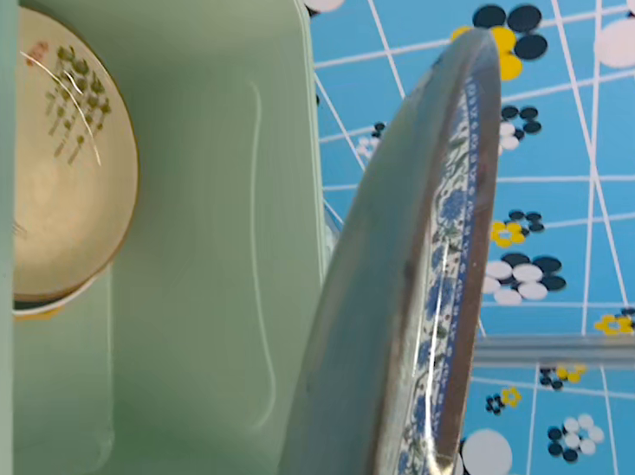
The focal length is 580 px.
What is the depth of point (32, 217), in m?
0.39
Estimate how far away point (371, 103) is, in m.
0.72
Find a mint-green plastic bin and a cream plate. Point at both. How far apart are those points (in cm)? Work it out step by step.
Mint-green plastic bin: pixel (40, 457), depth ≈ 42.1 cm
Cream plate: pixel (74, 140), depth ≈ 42.4 cm
Offset in the image plane ≈ 21.7 cm
Depth offset = 42.4 - 42.1 = 0.3 cm
Distance = √(offset in the image plane² + depth offset²) = √(21.7² + 0.3²) = 21.7 cm
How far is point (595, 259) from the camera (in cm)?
83.3
